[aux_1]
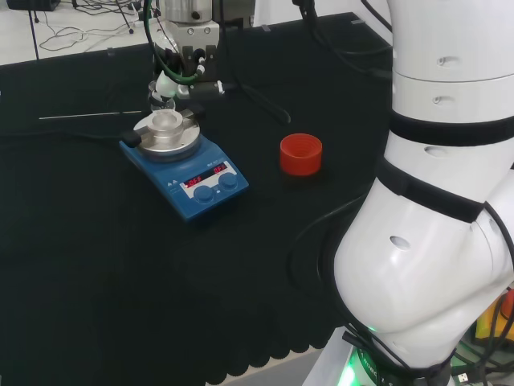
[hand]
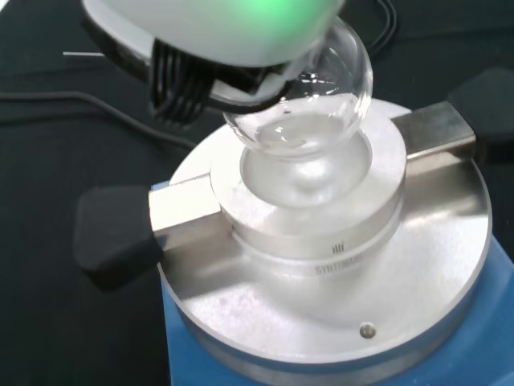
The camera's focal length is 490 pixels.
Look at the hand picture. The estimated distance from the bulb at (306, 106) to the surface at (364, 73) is 22mm.
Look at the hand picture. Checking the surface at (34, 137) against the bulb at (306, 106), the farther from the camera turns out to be the surface at (34, 137).
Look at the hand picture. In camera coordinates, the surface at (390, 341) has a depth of 174mm.
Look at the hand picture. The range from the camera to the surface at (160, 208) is 198mm.
